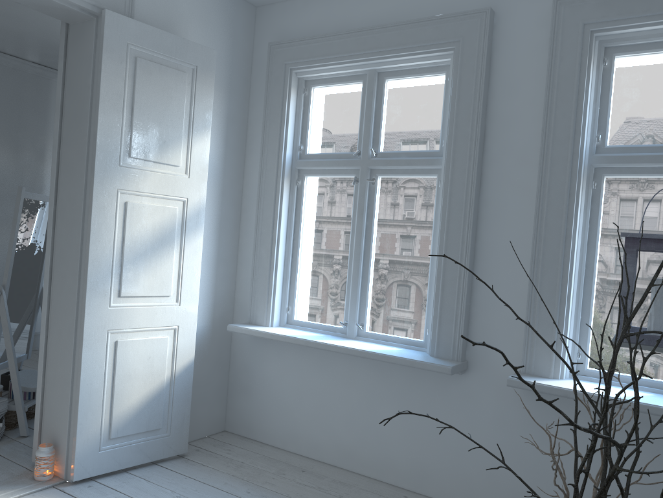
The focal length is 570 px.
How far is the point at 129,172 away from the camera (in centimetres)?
294

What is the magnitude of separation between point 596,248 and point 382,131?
4.38 ft

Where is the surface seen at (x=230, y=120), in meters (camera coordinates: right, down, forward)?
(-0.65, -0.89, 3.66)

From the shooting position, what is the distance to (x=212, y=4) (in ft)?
11.3

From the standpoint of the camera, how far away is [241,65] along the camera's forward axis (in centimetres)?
370

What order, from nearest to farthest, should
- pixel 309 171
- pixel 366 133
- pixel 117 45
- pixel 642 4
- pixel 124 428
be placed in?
pixel 642 4
pixel 117 45
pixel 124 428
pixel 366 133
pixel 309 171

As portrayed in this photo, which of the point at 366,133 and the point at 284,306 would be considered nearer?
the point at 366,133

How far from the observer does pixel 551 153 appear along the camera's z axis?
8.83 feet

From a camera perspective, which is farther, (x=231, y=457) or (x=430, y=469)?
(x=231, y=457)

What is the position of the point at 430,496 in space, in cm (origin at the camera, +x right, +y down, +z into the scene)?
(52, 126, 305)

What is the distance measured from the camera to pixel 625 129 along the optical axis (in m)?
2.66

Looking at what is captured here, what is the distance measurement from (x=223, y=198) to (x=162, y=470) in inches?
64.8

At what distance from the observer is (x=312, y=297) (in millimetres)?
3584

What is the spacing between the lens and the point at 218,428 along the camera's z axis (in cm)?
379

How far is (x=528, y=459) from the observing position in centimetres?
278

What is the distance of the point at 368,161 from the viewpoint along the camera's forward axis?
10.9ft

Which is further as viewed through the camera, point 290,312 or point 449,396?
point 290,312

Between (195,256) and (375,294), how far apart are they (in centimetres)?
106

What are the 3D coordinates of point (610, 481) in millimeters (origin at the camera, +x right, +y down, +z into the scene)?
(461, 366, 949)

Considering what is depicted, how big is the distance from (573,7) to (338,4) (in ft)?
4.50

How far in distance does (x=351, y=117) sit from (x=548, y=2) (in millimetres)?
1211

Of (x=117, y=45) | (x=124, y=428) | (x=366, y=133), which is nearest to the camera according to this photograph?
(x=117, y=45)

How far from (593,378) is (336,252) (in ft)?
5.13
